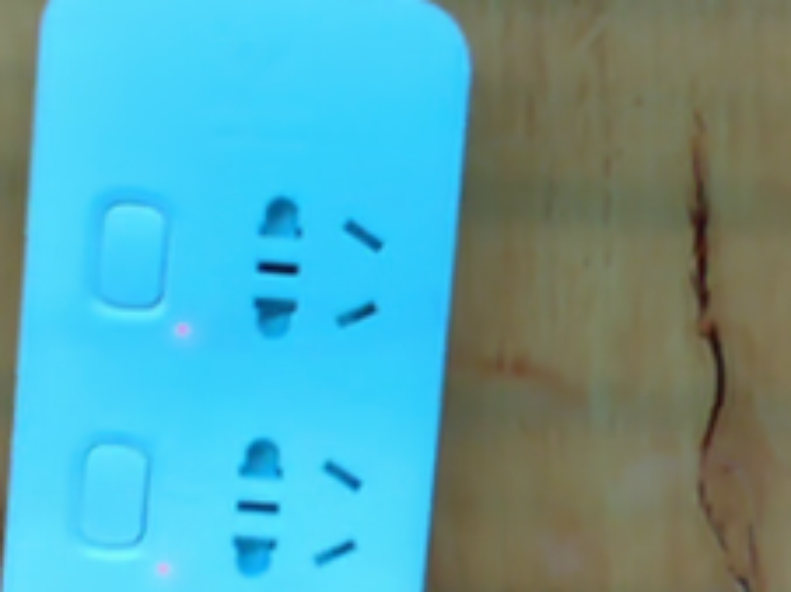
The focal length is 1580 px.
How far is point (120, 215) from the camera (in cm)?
27.0
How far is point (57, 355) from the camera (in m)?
0.272
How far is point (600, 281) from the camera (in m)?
0.303
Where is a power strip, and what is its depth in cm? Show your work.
Position in the image: (250, 92)
Endpoints: (17, 349), (443, 380)
Apparent span = sqrt((443 - 17)^2 + (380 - 349)^2) = 427 px
Real span ≈ 7.4 cm
Depth = focal length * real span / apparent span = 1580 * 7.4 / 427 = 27.4 cm
